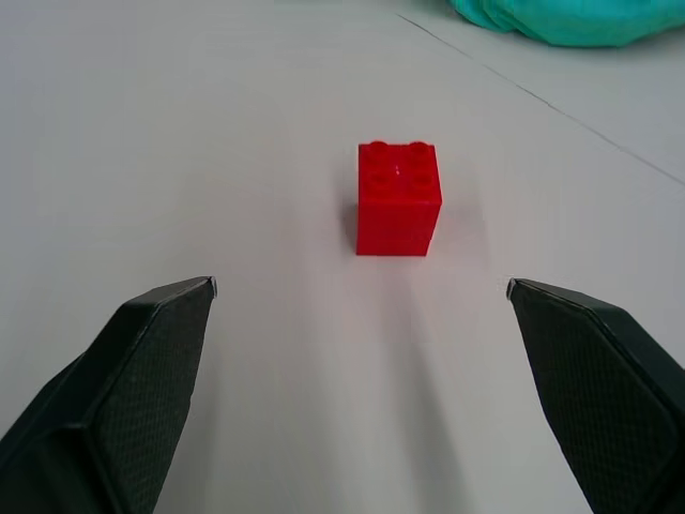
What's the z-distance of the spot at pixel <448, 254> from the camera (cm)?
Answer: 18.7 cm, roughly.
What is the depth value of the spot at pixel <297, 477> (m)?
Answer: About 0.134 m from the camera.
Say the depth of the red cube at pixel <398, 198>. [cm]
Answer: That's 15.7 cm.
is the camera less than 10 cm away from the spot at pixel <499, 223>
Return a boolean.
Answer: False
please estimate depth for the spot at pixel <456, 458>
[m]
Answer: Estimated at 0.138 m.
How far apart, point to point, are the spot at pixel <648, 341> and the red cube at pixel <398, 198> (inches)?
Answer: roughly 4.0 in
